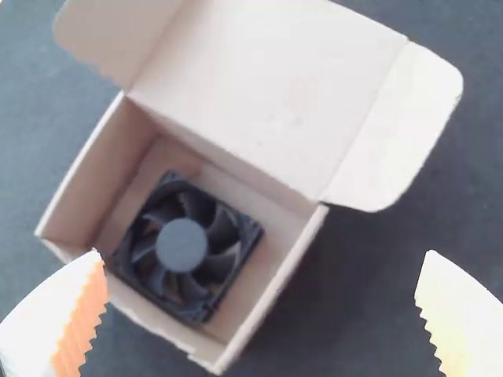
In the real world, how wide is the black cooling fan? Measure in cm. ~9.4cm
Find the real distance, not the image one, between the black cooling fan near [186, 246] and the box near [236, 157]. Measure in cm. ~8.9cm
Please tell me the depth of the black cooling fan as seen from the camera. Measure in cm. ~33.1cm
